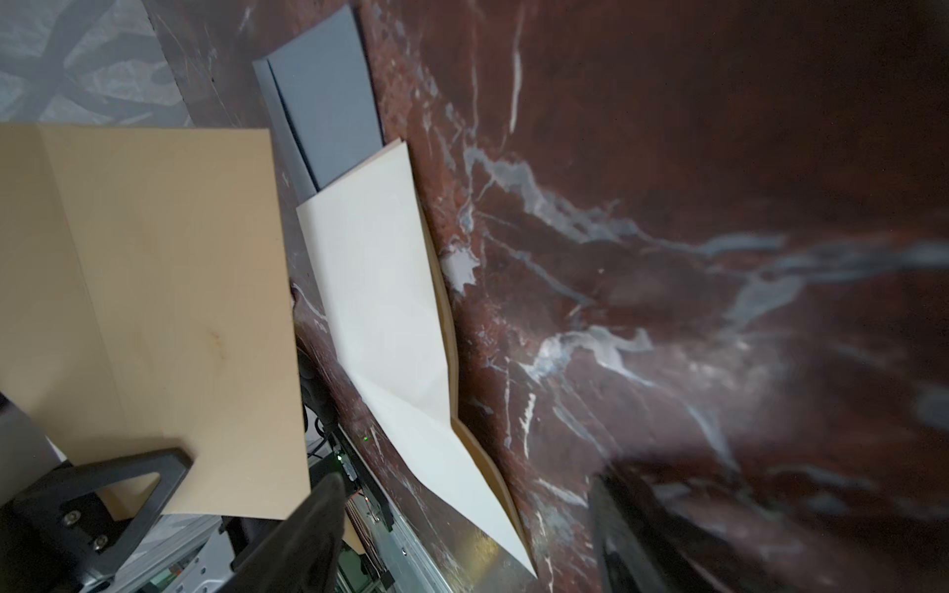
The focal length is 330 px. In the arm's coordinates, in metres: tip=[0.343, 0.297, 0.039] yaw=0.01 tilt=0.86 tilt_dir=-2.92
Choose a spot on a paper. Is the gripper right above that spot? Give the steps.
Paper: pixel (150, 349)
Where the gripper would land: (533, 424)
Gap right in the image: about -0.184 m
Gap up in the image: about -0.035 m (measured parallel to the ground, though from here the point appears above the landing spot)
Image right, in the arm's axes = (cos(yaw), sin(yaw)) = (cos(0.01), sin(0.01)) = (1.000, 0.010)
Image up, in the arm's axes = (-sin(yaw), cos(yaw)) = (-0.010, 1.000)
Move = gap right * image right + gap up * image up = -0.184 * (1.000, 0.010) + (-0.035) * (-0.010, 1.000) = (-0.184, -0.037) m
Goal = tip + move = (0.343, 0.297) + (-0.184, -0.037) = (0.159, 0.260) m
Length of the move = sqrt((-0.184)^2 + (-0.037)^2) = 0.188 m
Lined up (within 0.02 m)? 0.188 >= 0.02, so no
